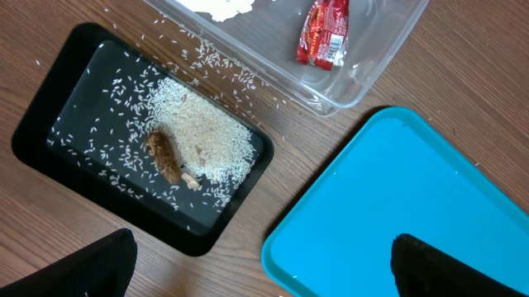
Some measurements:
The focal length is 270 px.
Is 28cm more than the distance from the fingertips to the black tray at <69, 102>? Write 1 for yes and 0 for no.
0
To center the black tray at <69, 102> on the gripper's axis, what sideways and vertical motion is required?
25.2cm to the left; 2.3cm down
